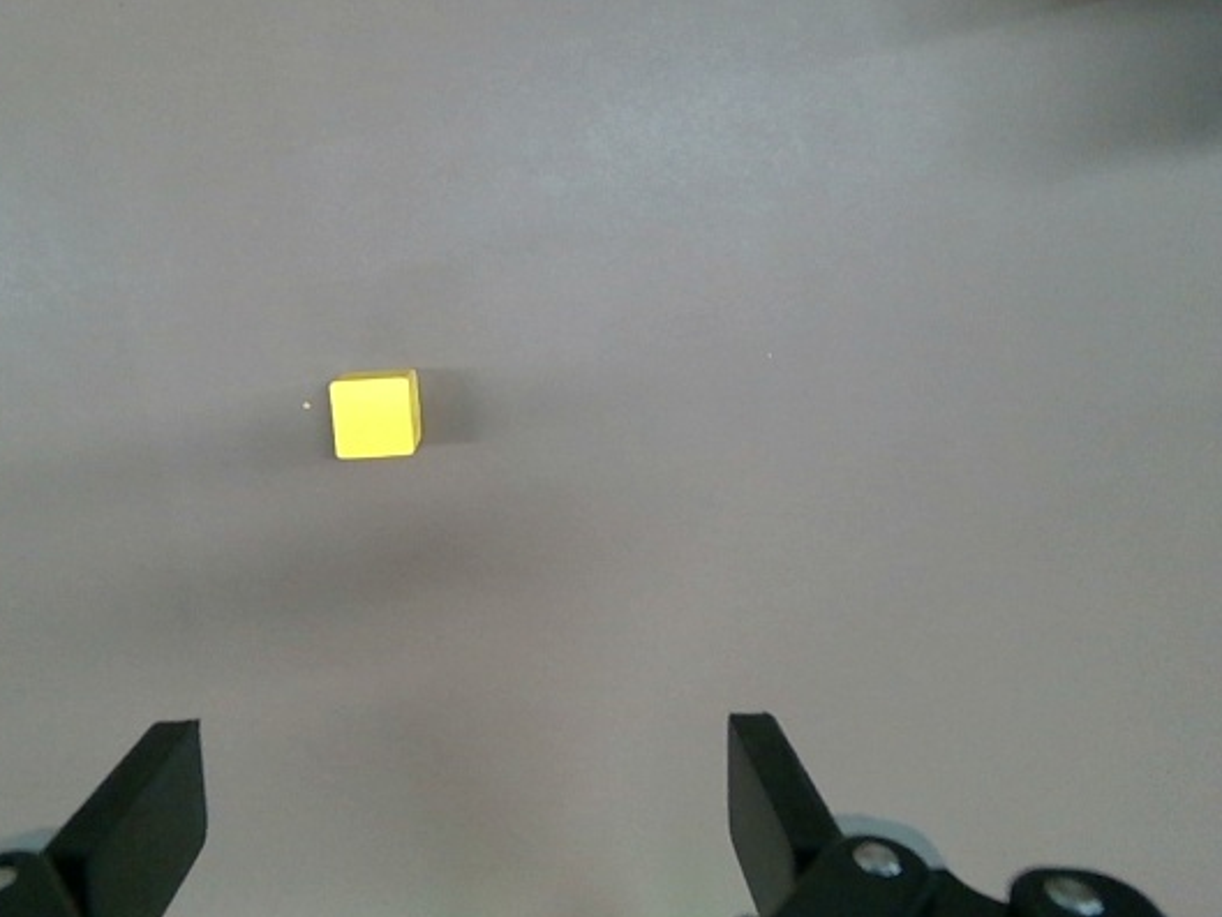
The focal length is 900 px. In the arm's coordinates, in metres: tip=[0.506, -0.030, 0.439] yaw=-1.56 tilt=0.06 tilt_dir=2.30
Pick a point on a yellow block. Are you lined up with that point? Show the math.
Yellow block: pixel (373, 405)
Going straight down, the gripper lands at: (532, 395)
Error right in the image ≈ -0.096 m
Error up in the image ≈ 0.002 m
Image right, in the arm's axes = (cos(yaw), sin(yaw)) = (cos(-1.56), sin(-1.56)) = (0.011, -1.000)
Image up, in the arm's axes = (-sin(yaw), cos(yaw)) = (1.000, 0.011)
Move = error right × image right + error up × image up = -0.096 × (0.011, -1.000) + 0.002 × (1.000, 0.011) = (0.001, 0.096) m
New position = tip + move = (0.506, -0.030) + (0.001, 0.096) = (0.507, 0.066) m
Length of the move = √(0.001² + 0.096²) = 0.096 m
Lined up (within 0.02 m)? 0.096 ≥ 0.02, so no
